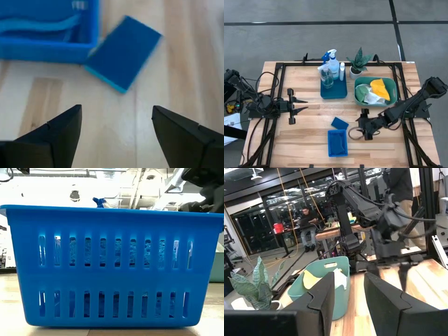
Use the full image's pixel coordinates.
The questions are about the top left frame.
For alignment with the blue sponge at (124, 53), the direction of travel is right.
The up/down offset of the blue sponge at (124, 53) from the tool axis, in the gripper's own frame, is 2.2 centimeters up.
